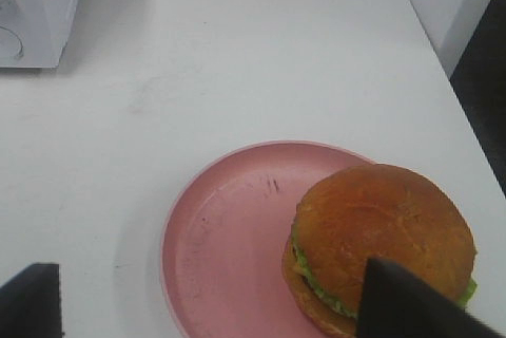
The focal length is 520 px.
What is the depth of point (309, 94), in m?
0.525
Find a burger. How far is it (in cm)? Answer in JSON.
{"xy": [381, 237], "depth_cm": 30.3}
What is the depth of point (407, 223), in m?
0.304
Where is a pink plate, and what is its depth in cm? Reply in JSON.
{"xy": [221, 278], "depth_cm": 38.6}
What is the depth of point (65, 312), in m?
0.370
